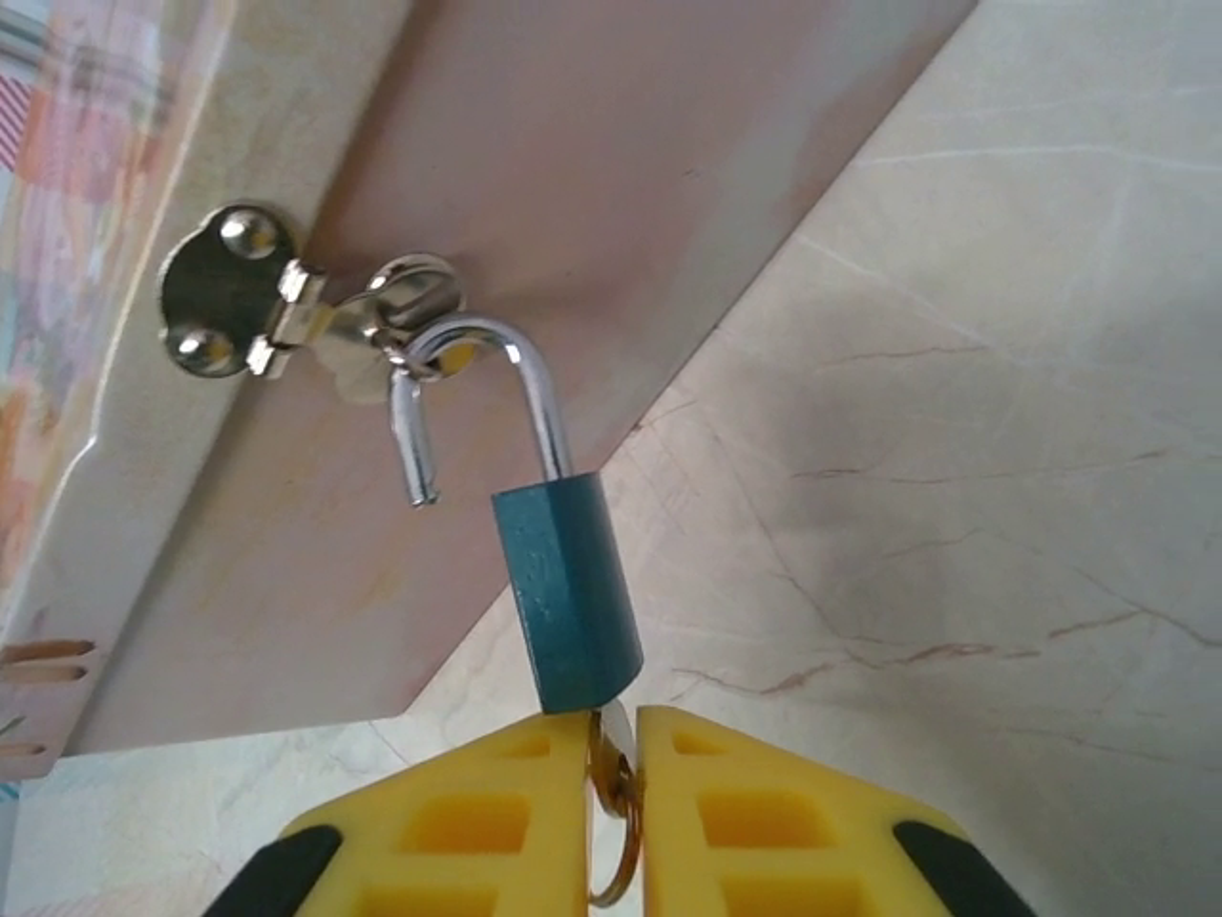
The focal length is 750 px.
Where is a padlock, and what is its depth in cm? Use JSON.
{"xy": [554, 524], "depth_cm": 8.6}
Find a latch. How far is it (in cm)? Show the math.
Pixel: (243, 306)
Endpoints: (163, 271), (404, 341)
Size in pixels = √((404 − 163)² + (341 − 271)²) = 251 px
Actual size ≈ 2.7 cm
Depth = focal length × actual size ÷ size in pixels = 750 × 2.7 ÷ 251 = 8.1 cm
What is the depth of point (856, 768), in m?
0.103
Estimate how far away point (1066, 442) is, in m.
0.090
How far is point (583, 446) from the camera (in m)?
0.139
